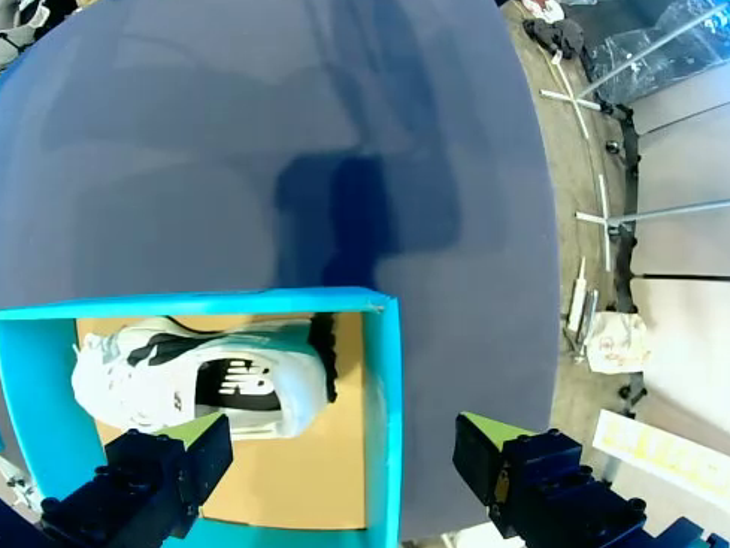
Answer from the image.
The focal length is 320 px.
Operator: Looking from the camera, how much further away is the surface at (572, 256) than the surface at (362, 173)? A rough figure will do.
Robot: 87 cm
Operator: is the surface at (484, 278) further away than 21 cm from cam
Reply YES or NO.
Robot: YES
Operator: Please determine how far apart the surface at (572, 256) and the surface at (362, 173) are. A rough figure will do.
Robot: 127 cm
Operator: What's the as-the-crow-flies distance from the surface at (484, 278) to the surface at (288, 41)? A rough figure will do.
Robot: 36 cm
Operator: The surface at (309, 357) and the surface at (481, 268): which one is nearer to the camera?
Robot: the surface at (309, 357)
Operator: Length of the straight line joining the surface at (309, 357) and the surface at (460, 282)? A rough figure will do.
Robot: 18 cm
